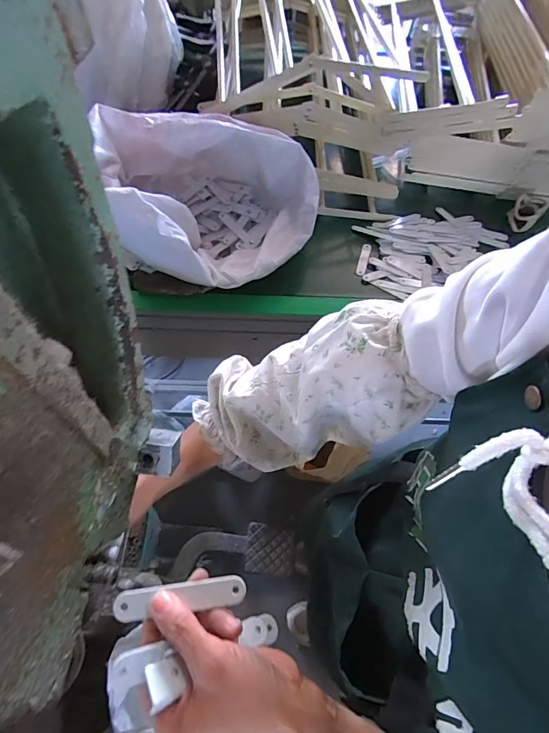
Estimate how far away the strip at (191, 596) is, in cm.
27.8
